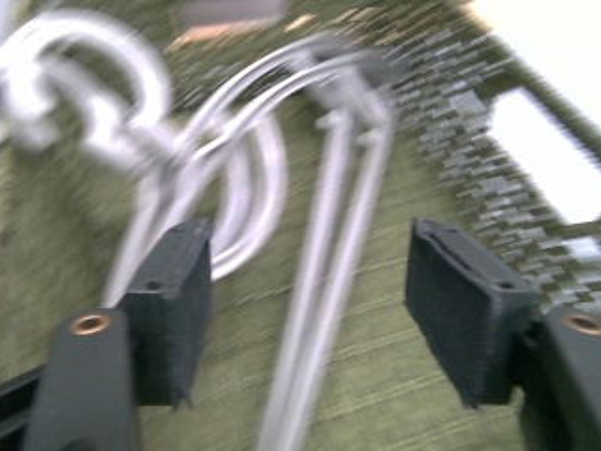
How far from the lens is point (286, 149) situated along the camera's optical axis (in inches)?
12.94

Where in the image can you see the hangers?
(246, 170)

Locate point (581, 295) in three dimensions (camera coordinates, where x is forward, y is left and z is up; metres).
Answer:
(0.216, -0.141, -0.036)

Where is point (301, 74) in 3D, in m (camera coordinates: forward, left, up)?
(0.306, 0.000, 0.113)

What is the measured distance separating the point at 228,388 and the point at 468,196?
7.70 inches

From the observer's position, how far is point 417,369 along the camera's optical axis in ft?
0.774

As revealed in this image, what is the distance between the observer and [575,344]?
6.7cm

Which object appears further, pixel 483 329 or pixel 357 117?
pixel 357 117

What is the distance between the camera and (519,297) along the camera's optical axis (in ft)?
0.255

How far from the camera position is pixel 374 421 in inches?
8.54

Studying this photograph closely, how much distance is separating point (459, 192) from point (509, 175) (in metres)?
0.049

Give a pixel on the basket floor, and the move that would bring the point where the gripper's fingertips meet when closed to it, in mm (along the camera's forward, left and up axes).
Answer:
[397, 376], offset (118, -53, -77)

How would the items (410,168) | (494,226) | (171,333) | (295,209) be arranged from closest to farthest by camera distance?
(171,333), (494,226), (295,209), (410,168)

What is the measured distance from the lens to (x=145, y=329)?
0.240 feet

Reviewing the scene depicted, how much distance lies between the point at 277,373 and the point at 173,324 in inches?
6.53

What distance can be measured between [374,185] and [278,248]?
0.093m

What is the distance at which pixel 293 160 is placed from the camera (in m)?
0.322

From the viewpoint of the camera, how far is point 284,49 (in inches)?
12.27

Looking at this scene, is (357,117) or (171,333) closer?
(171,333)
